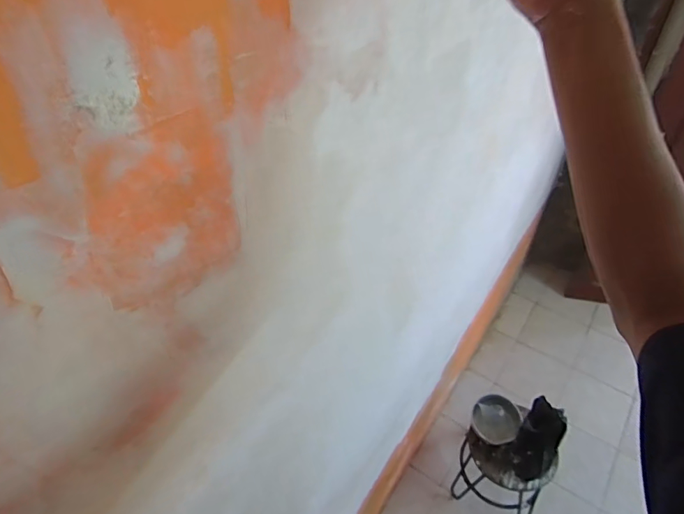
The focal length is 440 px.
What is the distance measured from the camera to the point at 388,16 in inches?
17.42

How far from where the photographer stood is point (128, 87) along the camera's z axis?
25.6 centimetres

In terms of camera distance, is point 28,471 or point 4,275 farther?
point 28,471

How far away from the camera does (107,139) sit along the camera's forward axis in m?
0.259

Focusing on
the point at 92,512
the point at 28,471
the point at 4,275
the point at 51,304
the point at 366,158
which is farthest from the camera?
the point at 366,158

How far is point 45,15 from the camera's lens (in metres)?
0.210

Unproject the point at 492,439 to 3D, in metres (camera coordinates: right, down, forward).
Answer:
(0.593, 0.720, 1.724)

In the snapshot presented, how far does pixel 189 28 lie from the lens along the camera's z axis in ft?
0.894

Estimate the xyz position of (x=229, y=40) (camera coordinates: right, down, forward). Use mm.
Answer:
(-77, -149, 301)

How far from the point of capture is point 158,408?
39.8 centimetres

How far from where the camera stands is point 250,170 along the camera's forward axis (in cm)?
37.2

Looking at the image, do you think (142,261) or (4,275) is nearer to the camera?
(4,275)

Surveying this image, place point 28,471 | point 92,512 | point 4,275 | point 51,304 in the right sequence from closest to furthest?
point 4,275, point 51,304, point 28,471, point 92,512

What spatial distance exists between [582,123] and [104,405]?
428 millimetres

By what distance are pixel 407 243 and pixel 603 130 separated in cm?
44.3

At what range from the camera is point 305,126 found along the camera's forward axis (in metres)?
0.409

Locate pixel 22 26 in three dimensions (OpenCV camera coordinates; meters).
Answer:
(-0.149, -0.108, 0.205)

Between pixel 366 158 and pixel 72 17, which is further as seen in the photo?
pixel 366 158

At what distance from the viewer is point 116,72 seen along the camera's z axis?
24.8 cm

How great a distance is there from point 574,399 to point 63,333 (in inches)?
90.34

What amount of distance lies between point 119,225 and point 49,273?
0.163 feet

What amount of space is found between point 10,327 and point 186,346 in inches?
5.99

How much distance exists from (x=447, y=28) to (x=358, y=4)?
0.672 feet
